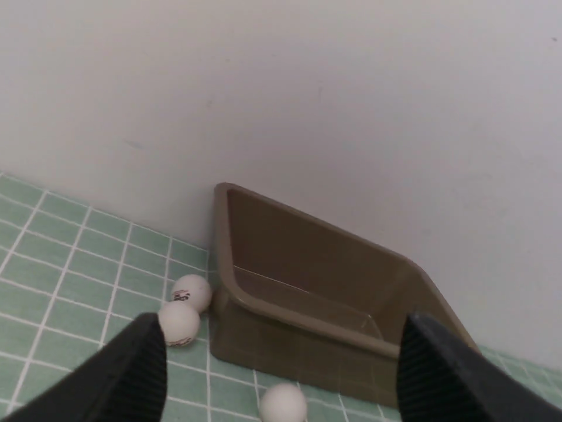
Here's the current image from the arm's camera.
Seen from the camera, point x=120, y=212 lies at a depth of sixty-one centimetres.
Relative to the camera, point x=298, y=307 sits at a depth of sixty-four centimetres.
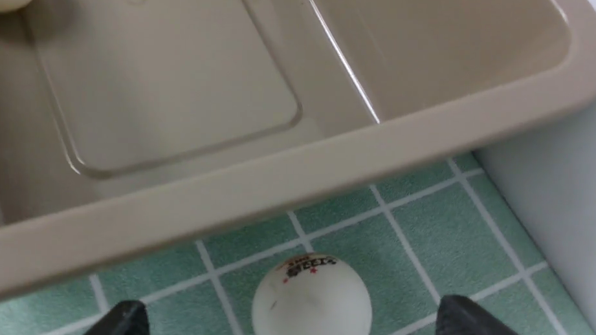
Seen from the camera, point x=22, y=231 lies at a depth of eleven centimetres.
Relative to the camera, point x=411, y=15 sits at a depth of twenty-five centimetres.
